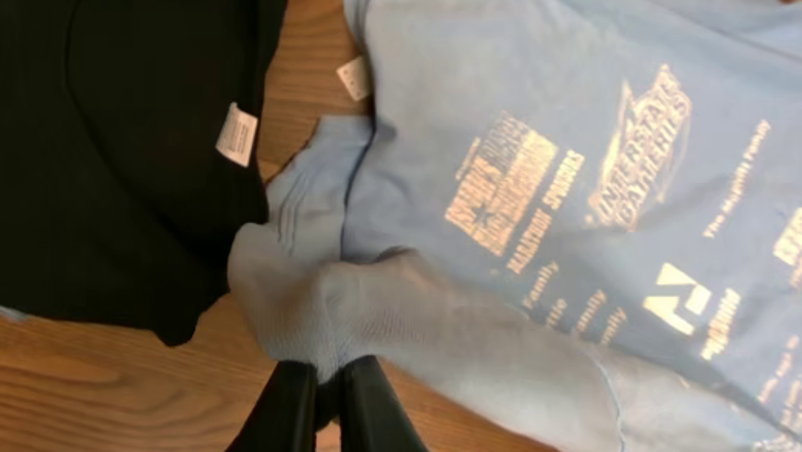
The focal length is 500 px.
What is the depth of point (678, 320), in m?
0.360
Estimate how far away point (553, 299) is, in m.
0.354
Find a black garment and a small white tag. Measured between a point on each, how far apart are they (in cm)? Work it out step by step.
Black garment: pixel (69, 96), depth ≈ 24.2 cm
Small white tag: pixel (237, 136), depth ≈ 25.8 cm
Difference in the image plane ≈ 8.1 cm
Depth difference = 25.8 - 24.2 = 1.6 cm
Straight-line distance = √(difference in the image plane² + depth difference²) = √(8.1² + 1.6²) = 8.3 cm
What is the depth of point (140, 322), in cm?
27.1
